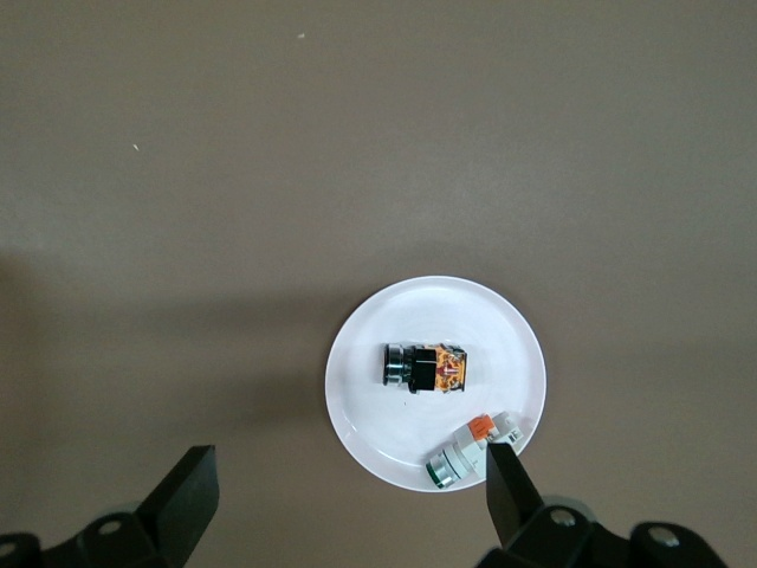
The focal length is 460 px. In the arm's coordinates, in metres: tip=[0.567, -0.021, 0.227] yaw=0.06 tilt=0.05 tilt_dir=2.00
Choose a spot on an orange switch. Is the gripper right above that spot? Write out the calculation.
Orange switch: at (425, 368)
Spot straight below the gripper: (371, 338)
Offset right in the picture: about 0.044 m
Offset up in the picture: about -0.021 m
Picture right, in the arm's axes = (cos(yaw), sin(yaw)) = (cos(0.06), sin(0.06)) = (0.998, 0.060)
Picture up, in the arm's axes = (-sin(yaw), cos(yaw)) = (-0.060, 0.998)
Move = offset right * picture right + offset up * picture up = 0.044 * (0.998, 0.060) + (-0.021) * (-0.060, 0.998) = (0.045, -0.018) m
New position = tip + move = (0.567, -0.021) + (0.045, -0.018) = (0.612, -0.039) m
Distance to move = sqrt(0.045^2 + (-0.018)^2) = 0.048 m
Lined up (within 0.02 m)? 0.048 >= 0.02, so no
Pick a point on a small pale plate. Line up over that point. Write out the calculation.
Small pale plate: at (368, 414)
Spot straight below the gripper: (371, 338)
Offset right in the picture: about -0.003 m
Offset up in the picture: about -0.068 m
Picture right, in the arm's axes = (cos(yaw), sin(yaw)) = (cos(0.06), sin(0.06)) = (0.998, 0.060)
Picture up, in the arm's axes = (-sin(yaw), cos(yaw)) = (-0.060, 0.998)
Move = offset right * picture right + offset up * picture up = -0.003 * (0.998, 0.060) + (-0.068) * (-0.060, 0.998) = (0.001, -0.068) m
New position = tip + move = (0.567, -0.021) + (0.001, -0.068) = (0.568, -0.089) m
Distance to move = sqrt(0.001^2 + (-0.068)^2) = 0.068 m
Lined up to begin with (within 0.02 m)? 0.068 >= 0.02, so no
